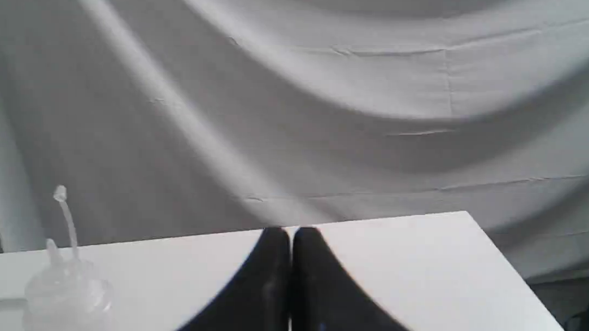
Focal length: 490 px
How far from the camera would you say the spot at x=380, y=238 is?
73.7cm

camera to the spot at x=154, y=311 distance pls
59.3cm

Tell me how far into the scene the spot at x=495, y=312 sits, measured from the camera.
59.5cm

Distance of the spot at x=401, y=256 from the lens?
69.7cm

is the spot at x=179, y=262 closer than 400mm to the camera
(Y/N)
N

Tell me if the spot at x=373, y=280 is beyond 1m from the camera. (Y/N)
N

